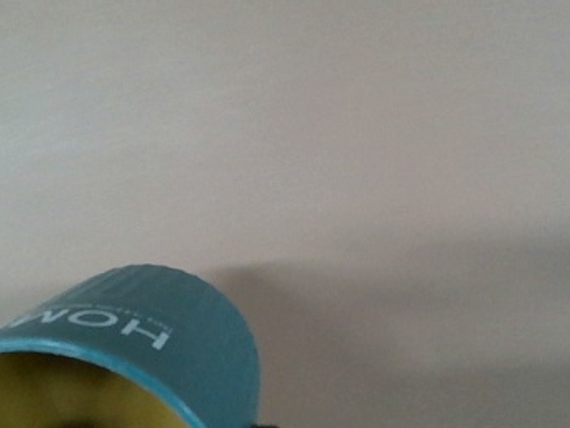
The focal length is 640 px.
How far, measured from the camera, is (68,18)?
0.27m

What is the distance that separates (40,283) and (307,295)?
4.57 inches

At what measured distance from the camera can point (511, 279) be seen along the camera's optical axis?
0.869 feet

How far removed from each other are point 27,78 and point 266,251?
125 millimetres

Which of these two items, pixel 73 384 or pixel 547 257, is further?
pixel 547 257

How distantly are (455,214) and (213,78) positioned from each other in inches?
4.56

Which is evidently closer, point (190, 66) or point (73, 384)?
point (73, 384)

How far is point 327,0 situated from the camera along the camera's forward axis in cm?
26.4

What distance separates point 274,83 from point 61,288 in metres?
0.13

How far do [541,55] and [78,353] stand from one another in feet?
0.72

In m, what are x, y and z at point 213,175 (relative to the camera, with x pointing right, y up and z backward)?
(-0.030, 0.016, -0.270)

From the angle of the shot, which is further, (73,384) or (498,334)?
(498,334)

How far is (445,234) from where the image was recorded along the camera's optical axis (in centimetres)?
26.6

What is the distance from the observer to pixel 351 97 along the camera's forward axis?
265mm

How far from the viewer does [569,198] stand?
10.31 inches

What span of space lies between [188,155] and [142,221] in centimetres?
3.4

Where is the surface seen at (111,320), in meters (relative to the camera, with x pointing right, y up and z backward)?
(-0.038, -0.023, -0.139)

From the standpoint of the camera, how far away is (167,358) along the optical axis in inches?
5.28

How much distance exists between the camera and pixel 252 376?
18.8cm

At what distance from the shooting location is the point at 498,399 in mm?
268

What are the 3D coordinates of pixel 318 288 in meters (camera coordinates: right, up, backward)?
(0.014, -0.032, -0.270)
